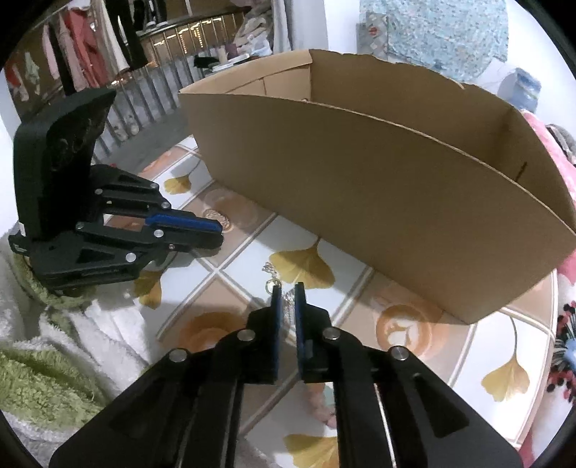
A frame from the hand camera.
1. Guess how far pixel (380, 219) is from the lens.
Around 0.111 m.
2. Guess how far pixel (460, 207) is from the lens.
Around 0.069 m.
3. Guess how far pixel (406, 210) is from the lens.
Around 0.093 m.
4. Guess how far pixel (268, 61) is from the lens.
Around 0.204 m.
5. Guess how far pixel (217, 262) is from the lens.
Around 0.174 m.
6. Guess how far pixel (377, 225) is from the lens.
Around 0.116 m.
